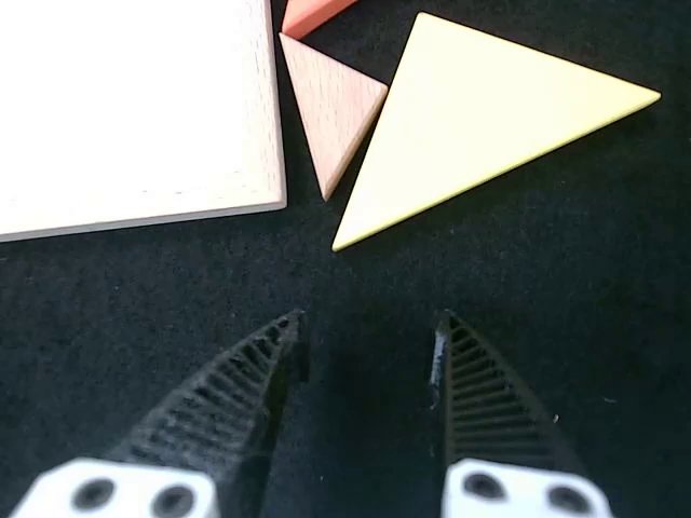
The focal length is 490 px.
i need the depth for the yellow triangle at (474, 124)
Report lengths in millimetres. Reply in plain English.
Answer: About 131 millimeters.
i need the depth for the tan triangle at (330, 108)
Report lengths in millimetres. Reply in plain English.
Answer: About 136 millimeters.
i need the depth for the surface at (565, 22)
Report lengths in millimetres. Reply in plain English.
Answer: About 137 millimeters.
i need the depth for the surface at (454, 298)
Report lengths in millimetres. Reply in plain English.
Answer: About 132 millimeters.
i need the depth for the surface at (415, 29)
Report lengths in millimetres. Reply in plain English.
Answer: About 136 millimeters.
